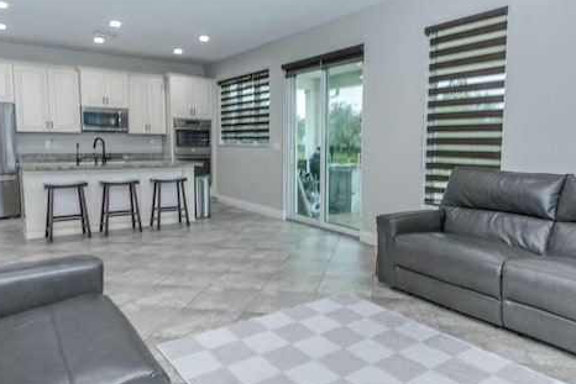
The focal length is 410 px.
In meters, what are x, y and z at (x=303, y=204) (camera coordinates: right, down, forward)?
(0.25, 0.19, 6.34)

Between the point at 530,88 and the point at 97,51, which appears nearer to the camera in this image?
the point at 530,88

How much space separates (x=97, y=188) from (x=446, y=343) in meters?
4.95

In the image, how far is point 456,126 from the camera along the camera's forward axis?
3844 millimetres

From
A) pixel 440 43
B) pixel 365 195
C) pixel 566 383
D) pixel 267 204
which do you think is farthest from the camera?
pixel 267 204

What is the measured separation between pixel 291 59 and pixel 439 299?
14.0ft

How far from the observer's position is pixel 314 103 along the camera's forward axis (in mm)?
5853

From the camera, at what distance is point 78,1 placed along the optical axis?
4802mm

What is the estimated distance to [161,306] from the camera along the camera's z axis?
3186mm

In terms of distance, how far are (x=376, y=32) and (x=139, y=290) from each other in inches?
144

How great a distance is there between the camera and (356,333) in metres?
2.66

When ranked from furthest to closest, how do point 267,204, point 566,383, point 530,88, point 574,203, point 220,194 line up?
point 220,194, point 267,204, point 530,88, point 574,203, point 566,383

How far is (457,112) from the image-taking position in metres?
3.82

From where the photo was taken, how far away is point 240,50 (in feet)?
23.6

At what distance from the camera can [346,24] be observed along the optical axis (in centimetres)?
502

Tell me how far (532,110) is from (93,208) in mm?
5386

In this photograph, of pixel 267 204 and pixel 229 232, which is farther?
pixel 267 204

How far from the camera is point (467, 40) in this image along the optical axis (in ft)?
12.2

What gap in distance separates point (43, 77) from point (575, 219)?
7693 mm

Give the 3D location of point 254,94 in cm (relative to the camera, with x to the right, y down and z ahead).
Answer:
(-58, -171, 717)

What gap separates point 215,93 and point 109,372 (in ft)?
24.6

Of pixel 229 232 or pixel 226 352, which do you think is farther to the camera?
pixel 229 232

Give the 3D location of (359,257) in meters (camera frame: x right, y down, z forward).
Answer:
(0.77, 0.70, 4.37)
